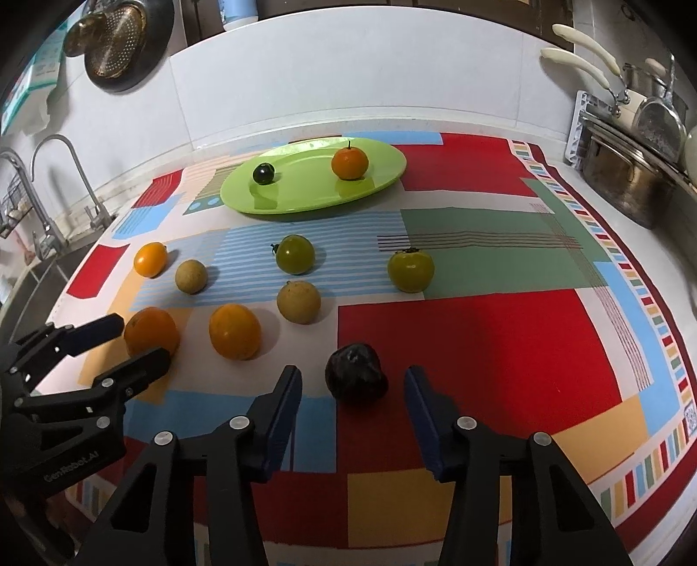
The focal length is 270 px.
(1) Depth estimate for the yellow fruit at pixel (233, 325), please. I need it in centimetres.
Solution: ~13.4 cm
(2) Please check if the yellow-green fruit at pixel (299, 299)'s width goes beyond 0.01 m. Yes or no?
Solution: Yes
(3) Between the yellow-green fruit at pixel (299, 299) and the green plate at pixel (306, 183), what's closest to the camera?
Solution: The yellow-green fruit
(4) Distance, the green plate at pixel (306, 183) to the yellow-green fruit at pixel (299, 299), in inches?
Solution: ~7.4 in
